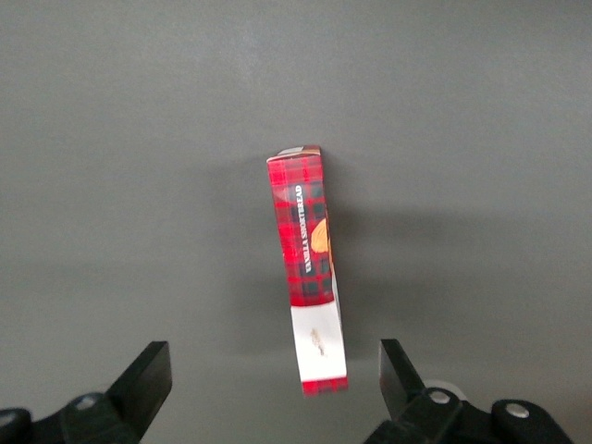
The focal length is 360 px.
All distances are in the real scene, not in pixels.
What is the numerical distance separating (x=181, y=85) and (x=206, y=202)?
11.7 cm

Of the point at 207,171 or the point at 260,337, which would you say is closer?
the point at 207,171

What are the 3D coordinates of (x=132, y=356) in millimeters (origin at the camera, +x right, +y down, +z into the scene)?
(-198, 155, 427)

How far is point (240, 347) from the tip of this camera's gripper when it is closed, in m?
0.276

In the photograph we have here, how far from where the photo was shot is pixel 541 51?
1.088 ft

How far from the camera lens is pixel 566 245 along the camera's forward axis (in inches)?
14.84

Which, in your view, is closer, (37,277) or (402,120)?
(402,120)

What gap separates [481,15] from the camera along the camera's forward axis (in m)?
0.325

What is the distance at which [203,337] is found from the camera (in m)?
0.417

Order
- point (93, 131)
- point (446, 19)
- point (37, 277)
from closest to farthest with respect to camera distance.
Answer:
point (446, 19)
point (93, 131)
point (37, 277)

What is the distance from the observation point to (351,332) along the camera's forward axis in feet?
1.345

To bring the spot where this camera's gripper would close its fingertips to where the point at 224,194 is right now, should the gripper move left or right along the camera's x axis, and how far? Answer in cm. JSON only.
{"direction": "left", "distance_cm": 6.5}

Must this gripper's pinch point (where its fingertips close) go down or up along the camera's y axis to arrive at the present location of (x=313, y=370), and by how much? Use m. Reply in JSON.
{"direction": "down", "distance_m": 0.074}

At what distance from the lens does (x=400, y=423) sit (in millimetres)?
87

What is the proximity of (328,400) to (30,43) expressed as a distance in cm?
49.3

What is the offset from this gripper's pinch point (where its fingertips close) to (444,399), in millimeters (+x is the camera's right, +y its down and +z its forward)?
(53, -4, -63)

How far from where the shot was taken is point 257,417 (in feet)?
1.456

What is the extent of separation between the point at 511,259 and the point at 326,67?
27.9 centimetres

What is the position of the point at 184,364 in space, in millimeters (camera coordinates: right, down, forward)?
(-136, 165, 427)

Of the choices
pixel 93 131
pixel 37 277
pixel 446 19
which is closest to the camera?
pixel 446 19

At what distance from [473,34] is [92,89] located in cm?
36.7

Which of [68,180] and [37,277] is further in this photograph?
[37,277]

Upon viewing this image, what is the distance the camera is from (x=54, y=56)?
0.344 m

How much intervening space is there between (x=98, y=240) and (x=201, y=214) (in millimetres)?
120

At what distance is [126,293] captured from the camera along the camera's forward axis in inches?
15.98

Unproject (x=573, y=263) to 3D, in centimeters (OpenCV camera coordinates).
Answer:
(29.5, 3.9, 38.2)

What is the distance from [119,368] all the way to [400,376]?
1.384 ft
